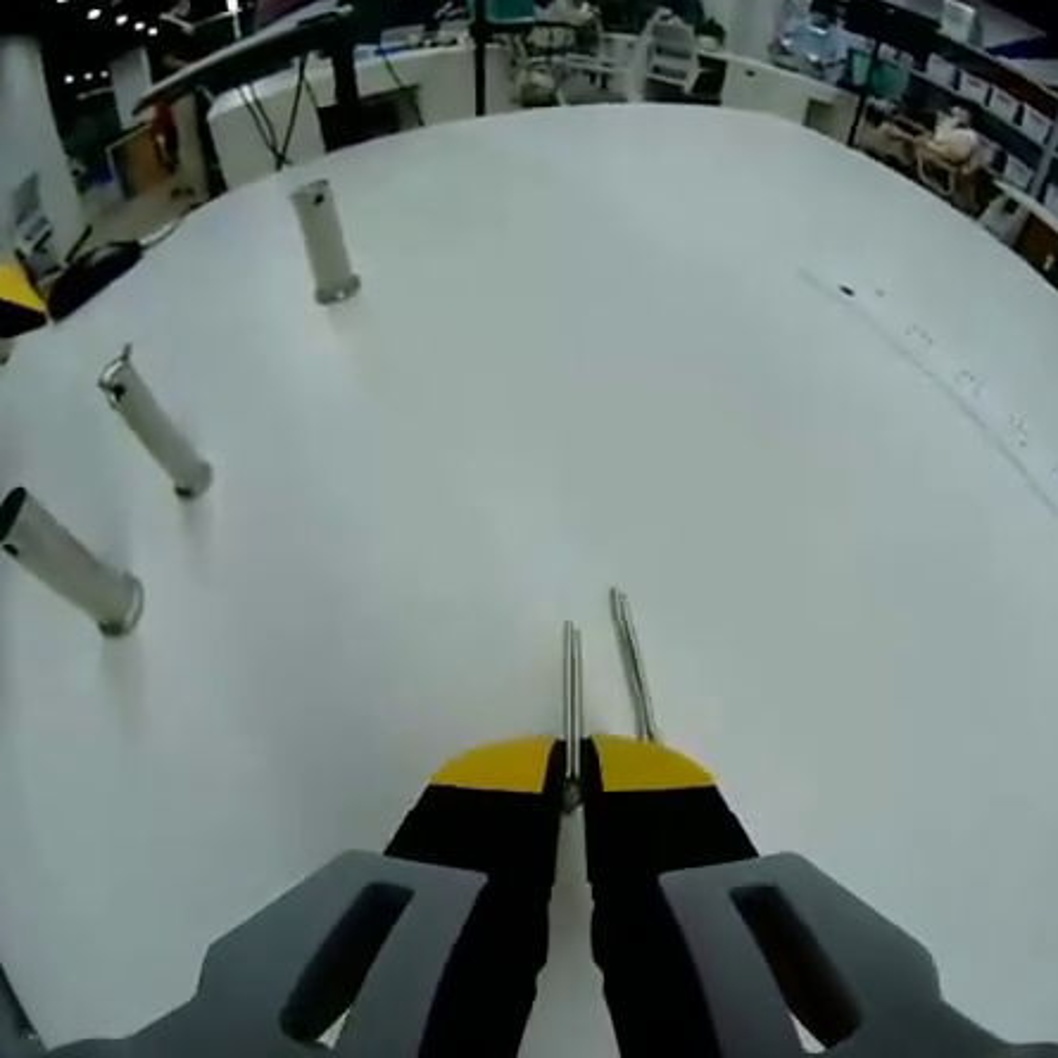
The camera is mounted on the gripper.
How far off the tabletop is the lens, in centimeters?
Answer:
~13.4 centimeters
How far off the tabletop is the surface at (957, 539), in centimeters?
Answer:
~0.0 centimeters
